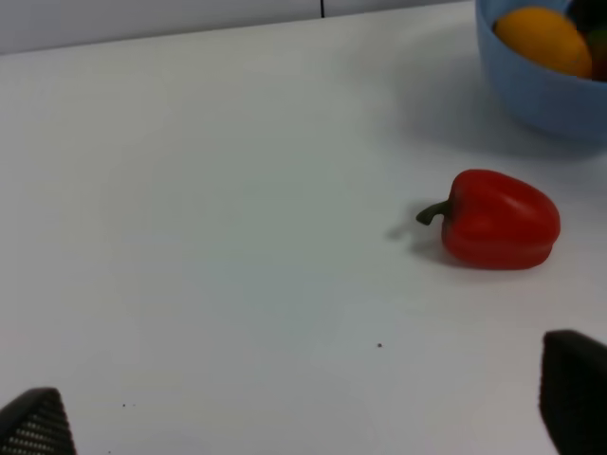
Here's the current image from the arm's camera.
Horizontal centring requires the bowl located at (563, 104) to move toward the left.
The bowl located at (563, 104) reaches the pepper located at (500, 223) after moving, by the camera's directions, 6 centimeters left, 9 centimeters down and 4 centimeters back.
